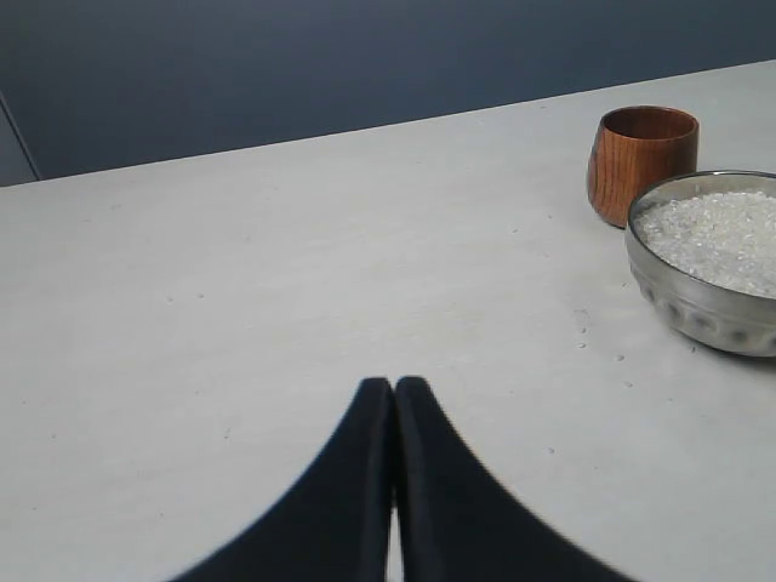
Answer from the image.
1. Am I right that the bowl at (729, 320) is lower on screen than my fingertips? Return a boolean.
false
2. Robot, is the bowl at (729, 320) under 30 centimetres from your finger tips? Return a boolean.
true
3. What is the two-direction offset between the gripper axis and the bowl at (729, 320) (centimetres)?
right by 17.4 / down by 6.3
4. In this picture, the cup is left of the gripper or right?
right
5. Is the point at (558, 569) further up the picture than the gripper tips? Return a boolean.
false
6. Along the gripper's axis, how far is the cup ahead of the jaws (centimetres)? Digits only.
32.2
